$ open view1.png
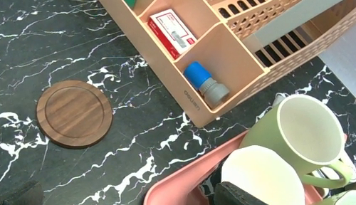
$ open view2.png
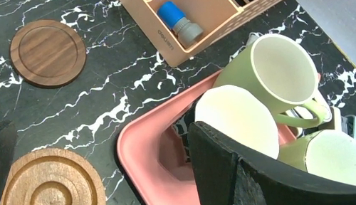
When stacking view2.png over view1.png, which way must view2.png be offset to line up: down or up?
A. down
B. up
A
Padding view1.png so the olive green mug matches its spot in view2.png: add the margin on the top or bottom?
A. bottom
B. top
A
